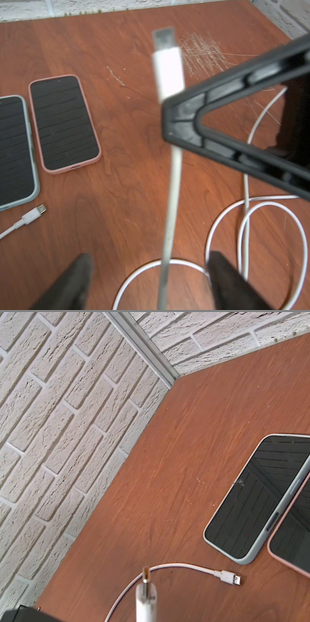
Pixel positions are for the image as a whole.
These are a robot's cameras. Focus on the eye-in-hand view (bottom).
What's the depth to the grey-green case near (262, 495)? Write numbers in words.
Eleven inches
Figure out the length of the grey-green case near (262, 495). Write numbers in words.
Six inches
